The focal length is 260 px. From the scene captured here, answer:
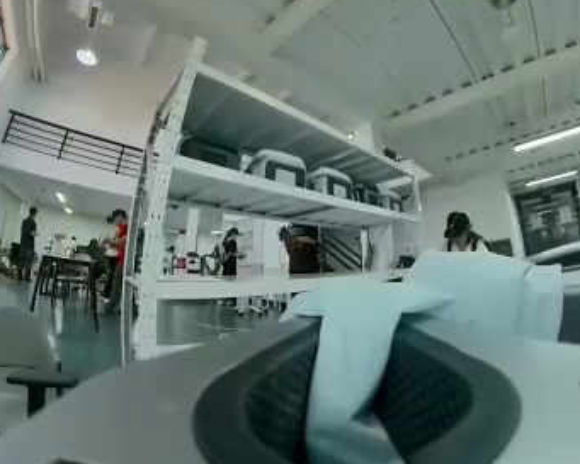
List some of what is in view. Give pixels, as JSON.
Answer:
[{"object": "cloth", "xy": [352, 405]}]

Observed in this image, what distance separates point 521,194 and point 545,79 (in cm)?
439.5

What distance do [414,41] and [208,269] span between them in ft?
20.562

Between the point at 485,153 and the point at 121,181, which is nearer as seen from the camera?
the point at 485,153

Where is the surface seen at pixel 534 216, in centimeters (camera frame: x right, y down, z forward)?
(598.5, -8.8, 462.3)

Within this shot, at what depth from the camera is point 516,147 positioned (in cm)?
265.8

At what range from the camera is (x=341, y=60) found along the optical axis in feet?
6.613

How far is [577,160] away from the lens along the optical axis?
134.13 inches

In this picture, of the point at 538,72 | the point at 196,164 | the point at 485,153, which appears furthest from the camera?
the point at 485,153

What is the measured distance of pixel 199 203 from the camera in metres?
1.489

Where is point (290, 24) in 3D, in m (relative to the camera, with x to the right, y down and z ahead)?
(-0.065, -1.489, 1.501)

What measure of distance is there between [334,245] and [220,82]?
521.0cm

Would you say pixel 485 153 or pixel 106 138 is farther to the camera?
pixel 106 138

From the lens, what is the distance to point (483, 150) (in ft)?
11.892

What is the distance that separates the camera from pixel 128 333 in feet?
3.943

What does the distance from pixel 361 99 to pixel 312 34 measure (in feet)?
3.594

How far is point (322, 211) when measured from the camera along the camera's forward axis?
1.617 meters

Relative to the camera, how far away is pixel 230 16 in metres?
1.568
